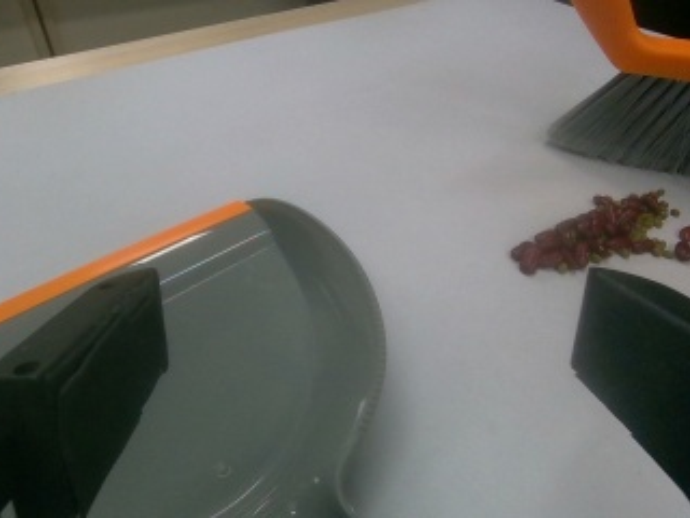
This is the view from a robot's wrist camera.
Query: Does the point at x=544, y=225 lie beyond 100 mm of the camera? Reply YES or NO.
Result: YES
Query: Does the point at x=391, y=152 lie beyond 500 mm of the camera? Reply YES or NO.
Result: NO
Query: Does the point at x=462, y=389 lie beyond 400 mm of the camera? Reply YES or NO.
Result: NO
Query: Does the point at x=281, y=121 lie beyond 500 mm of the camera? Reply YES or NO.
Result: NO
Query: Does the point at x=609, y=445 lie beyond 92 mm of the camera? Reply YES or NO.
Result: YES
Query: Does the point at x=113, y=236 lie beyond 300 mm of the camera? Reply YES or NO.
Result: NO
